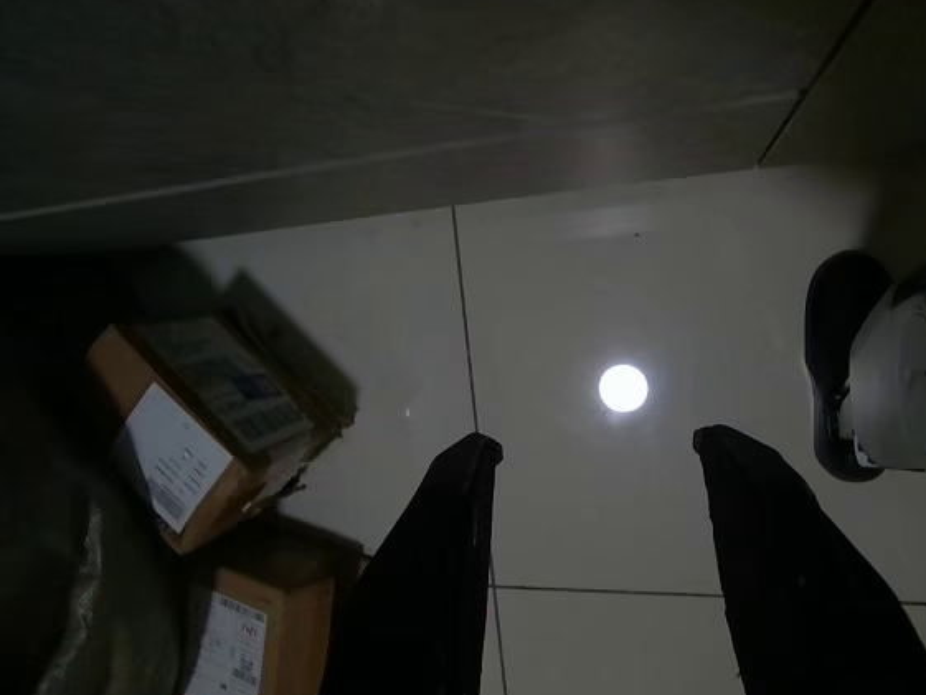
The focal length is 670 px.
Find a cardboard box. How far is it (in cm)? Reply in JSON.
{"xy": [218, 436], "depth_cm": 56.8}
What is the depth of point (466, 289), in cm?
66.6
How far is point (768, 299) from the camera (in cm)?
59.6
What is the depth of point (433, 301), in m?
0.678
